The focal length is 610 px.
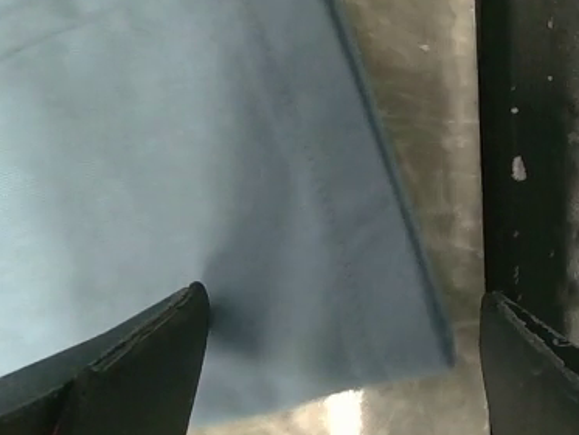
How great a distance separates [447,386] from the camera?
6.04 inches

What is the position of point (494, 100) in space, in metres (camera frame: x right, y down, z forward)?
(0.047, -0.027, 0.135)

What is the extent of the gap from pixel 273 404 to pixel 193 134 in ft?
0.247

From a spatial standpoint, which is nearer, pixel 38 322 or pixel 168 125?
pixel 168 125

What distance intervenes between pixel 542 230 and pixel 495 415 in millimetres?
44

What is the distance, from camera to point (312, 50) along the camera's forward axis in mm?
145

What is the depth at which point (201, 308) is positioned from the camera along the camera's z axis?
0.488 feet

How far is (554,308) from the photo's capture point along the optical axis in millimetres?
140

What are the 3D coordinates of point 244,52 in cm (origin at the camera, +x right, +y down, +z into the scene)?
(-1.0, -4.0, 14.9)

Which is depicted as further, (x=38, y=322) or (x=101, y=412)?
(x=38, y=322)

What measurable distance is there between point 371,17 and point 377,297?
6.8 cm

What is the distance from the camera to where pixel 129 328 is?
118 mm

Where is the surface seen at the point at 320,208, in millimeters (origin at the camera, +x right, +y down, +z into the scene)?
(8, -2, 152)

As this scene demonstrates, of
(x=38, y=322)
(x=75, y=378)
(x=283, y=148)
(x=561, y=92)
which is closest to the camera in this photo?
(x=75, y=378)

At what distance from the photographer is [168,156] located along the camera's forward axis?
0.524 feet

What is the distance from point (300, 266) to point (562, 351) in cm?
7.4

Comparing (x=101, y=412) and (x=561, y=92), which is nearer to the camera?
(x=101, y=412)

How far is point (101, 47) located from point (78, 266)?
5.9cm

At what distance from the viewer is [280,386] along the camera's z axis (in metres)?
0.165

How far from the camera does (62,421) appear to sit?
0.084 meters

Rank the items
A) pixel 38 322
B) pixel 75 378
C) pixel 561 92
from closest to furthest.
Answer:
pixel 75 378
pixel 561 92
pixel 38 322

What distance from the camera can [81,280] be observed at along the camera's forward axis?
174mm
